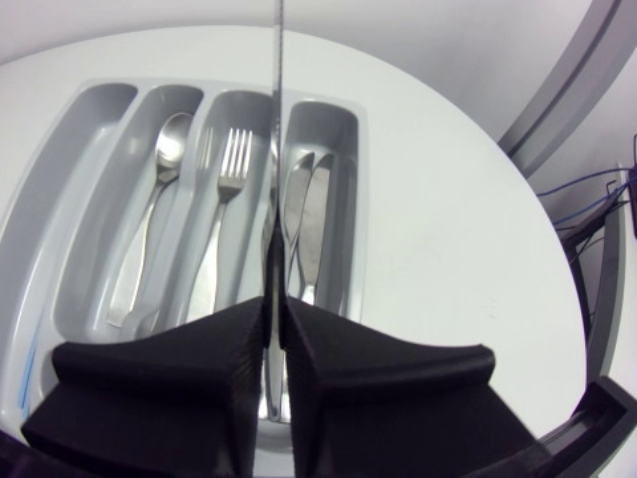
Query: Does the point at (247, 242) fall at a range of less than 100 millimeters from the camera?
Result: no
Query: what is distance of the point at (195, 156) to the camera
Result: It's roughly 208 millimeters from the lens.
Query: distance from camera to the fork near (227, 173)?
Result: Roughly 242 millimeters from the viewpoint.
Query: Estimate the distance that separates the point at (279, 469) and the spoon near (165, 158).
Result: Estimated: 255 millimeters.
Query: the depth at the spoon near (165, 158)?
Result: Roughly 235 millimeters from the viewpoint.
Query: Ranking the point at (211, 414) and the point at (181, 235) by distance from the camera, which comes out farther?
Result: The point at (181, 235) is farther.
